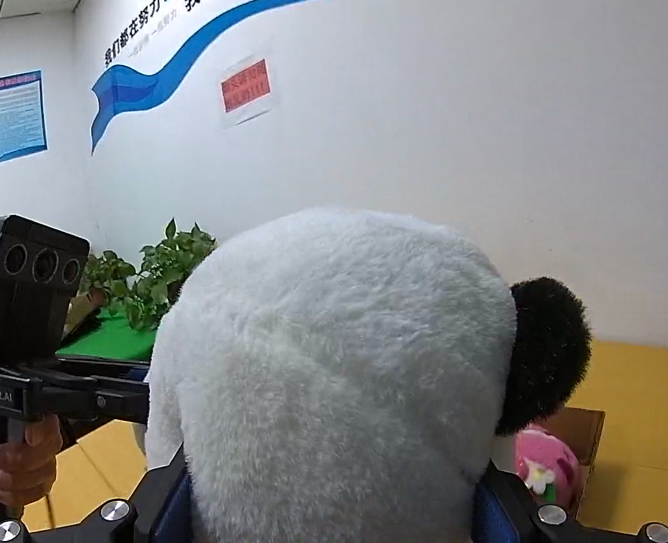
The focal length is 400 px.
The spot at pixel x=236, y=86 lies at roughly 115.0 cm from the camera.
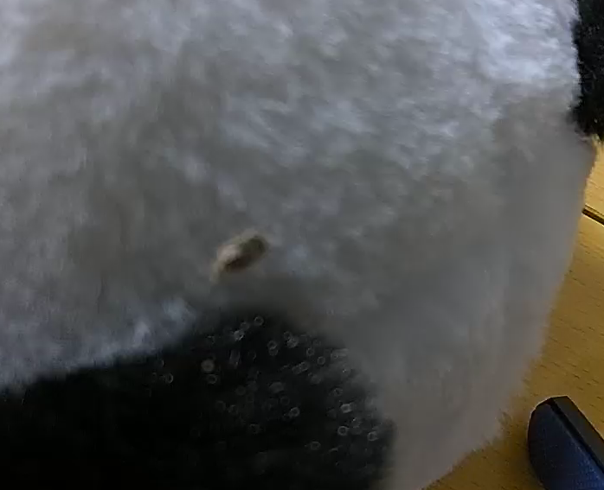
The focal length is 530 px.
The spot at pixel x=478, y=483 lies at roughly 10.0 cm from the camera.
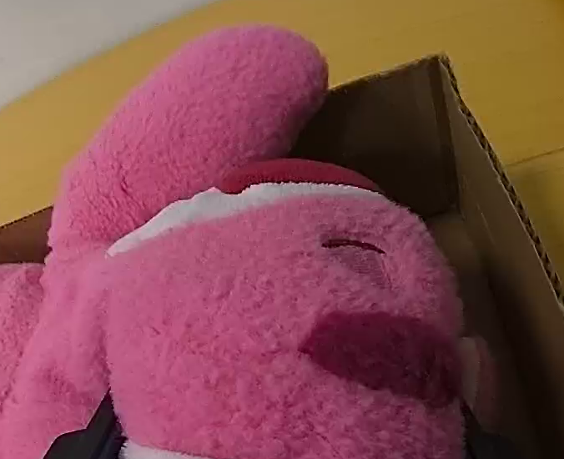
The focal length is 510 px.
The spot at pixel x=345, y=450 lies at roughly 7.4 cm from the camera.
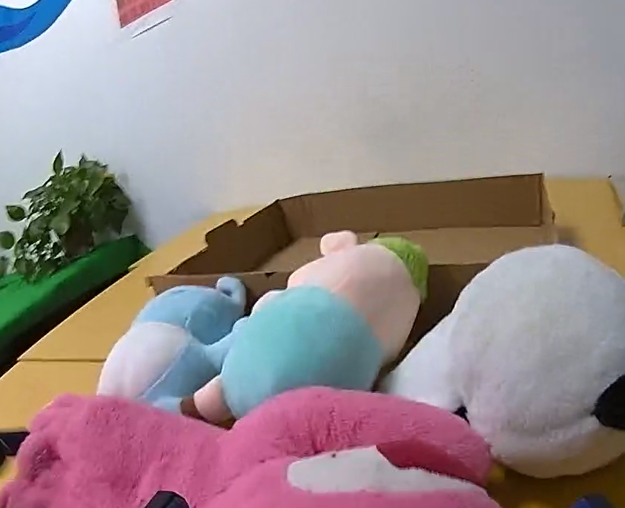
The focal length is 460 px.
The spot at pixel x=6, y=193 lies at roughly 170.7 cm from the camera.
